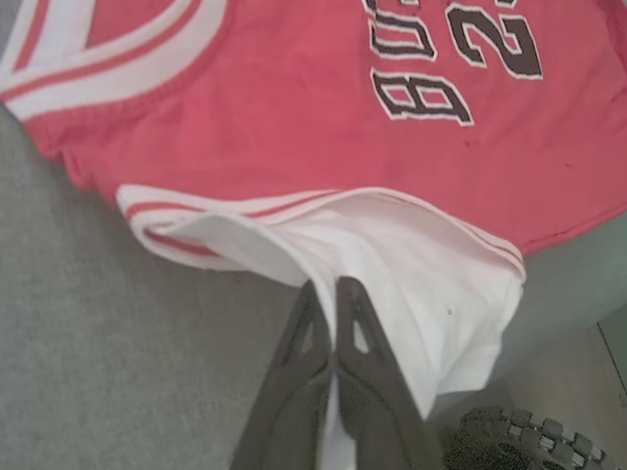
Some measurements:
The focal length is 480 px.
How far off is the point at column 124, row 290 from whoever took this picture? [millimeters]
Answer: 159 millimeters
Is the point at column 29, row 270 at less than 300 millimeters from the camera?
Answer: Yes
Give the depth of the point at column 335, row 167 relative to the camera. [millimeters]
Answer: 195 millimeters
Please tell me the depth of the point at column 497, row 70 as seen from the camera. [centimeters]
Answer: 27.1 centimeters
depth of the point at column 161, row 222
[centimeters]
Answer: 13.4 centimeters
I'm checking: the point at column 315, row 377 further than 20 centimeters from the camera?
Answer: No
